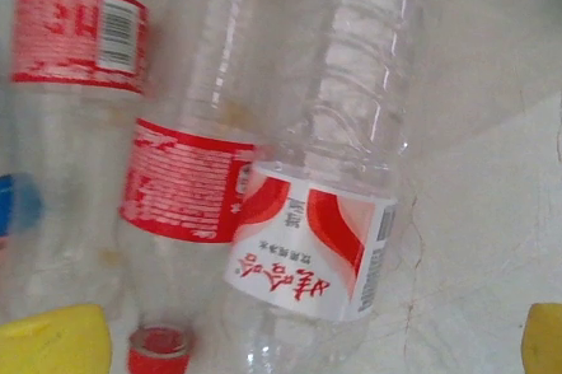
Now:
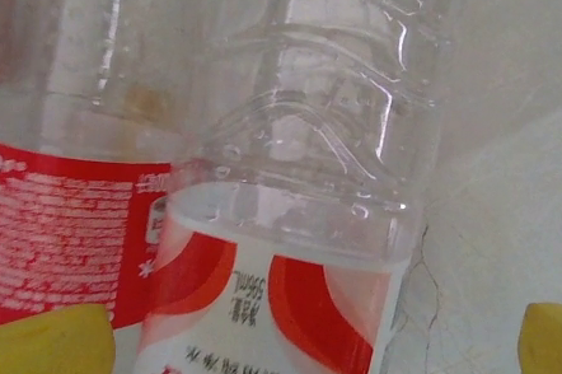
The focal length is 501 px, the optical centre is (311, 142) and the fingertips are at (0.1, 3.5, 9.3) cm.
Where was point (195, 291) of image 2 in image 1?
[266, 210]
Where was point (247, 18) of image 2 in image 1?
[301, 61]
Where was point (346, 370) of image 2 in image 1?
[348, 257]
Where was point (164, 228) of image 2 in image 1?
[250, 177]
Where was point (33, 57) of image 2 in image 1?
[180, 80]
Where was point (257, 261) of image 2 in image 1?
[301, 192]
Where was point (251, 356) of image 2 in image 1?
[295, 245]
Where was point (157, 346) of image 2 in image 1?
[243, 242]
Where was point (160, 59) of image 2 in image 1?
[250, 83]
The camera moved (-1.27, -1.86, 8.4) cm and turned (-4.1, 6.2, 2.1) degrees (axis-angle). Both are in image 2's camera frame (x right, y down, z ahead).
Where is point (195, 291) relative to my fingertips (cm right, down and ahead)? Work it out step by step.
Same point in image 1: (266, 210)
Lens distortion: small
Corrected for the turn = (266, 210) rotated by (4.1, -6.2, -2.1) degrees = (213, 177)
Disparity in y = 177 − 291 = -114 px
Pixels from centre = 177 − 142 = 35 px
Depth = (focal length × move down − pixels from centre × move ahead) / disparity = (501 × (-1.86) − 35 × 8.4) / (-114) = (-931.86 − 294) / (-114) = -1225.86 / (-114) = 10.8 cm
Right of the camera = (x − centre x) × depth / focal length = (195 − 311) × 10.8 / 501 = -2.5 cm
Down from the camera = (y − centre y) × depth / focal length = (291 − 142) × 10.8 / 501 = 3.2 cm
From the fingertips = (right, down, depth) − fingertips = (-2.5, 3.2, 10.8) − (0.1, 3.5, 9.3) = (-2.6, -0.3, 1.5) cm
Between the fingers? no
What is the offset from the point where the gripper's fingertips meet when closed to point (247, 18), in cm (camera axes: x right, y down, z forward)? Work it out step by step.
Same point in image 1: (301, 61)
Lens distortion: small
Corrected for the turn = (301, 61) rotated by (4.1, -6.2, -2.1) degrees = (242, 24)
Disparity in y = 24 − 18 = 6 px, too small to triangulate
Estimated depth ≈ 15.4 cm
Right of the camera = (x − centre x) × depth / focal length = (247 − 311) × 15.4 / 501 = -2.0 cm
Down from the camera = (y − centre y) × depth / focal length = (18 − 142) × 15.4 / 501 = -3.8 cm
From the fingertips = (right, down, depth) − fingertips = (-2.0, -3.8, 15.4) − (0.1, 3.5, 9.3) = (-2.1, -7.3, 6.1) cm
Between the fingers? no
